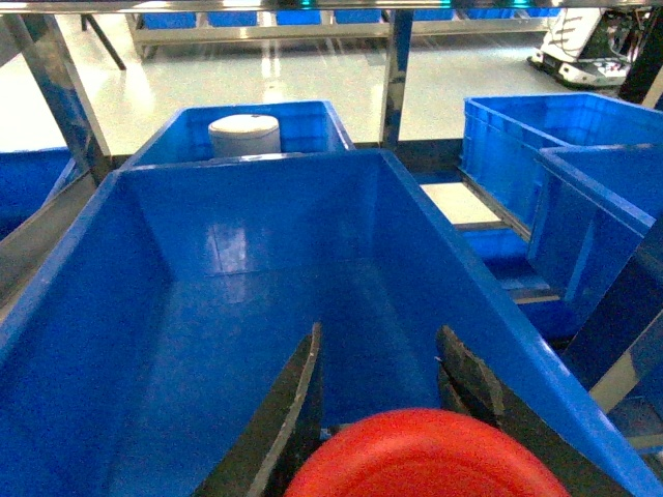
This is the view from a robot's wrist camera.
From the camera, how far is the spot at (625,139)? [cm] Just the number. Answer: 88.7
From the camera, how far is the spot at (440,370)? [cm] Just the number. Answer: 9.7
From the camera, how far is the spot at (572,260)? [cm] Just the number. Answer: 54.0
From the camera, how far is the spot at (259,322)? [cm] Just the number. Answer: 54.0
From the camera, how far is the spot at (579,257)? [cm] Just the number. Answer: 51.9
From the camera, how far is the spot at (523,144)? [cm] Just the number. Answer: 72.9
